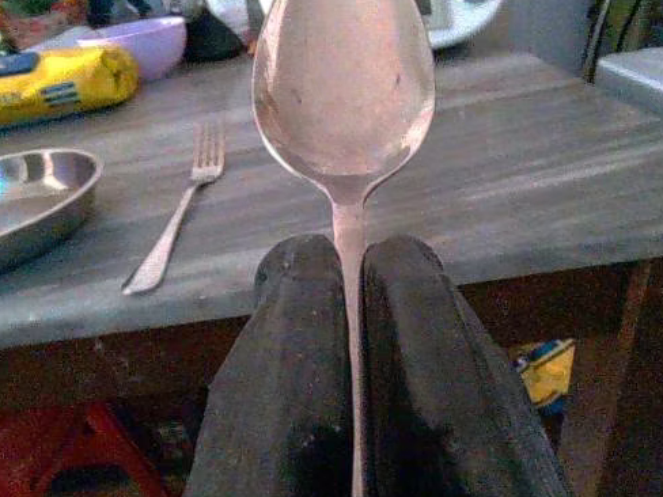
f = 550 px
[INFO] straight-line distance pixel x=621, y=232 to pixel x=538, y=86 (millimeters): 250
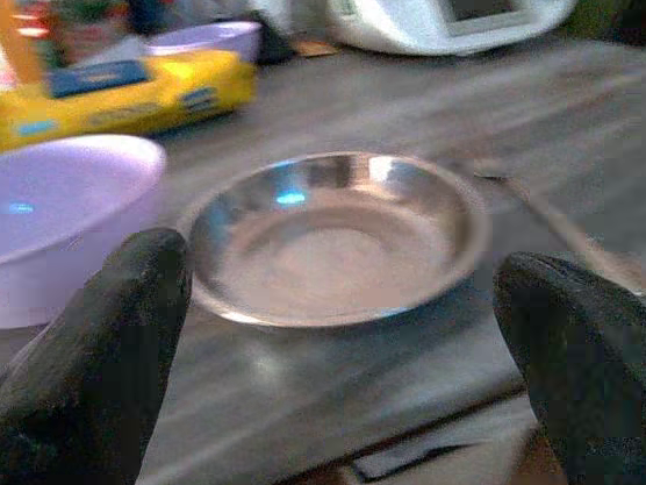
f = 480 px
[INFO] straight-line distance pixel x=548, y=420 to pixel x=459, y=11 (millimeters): 556
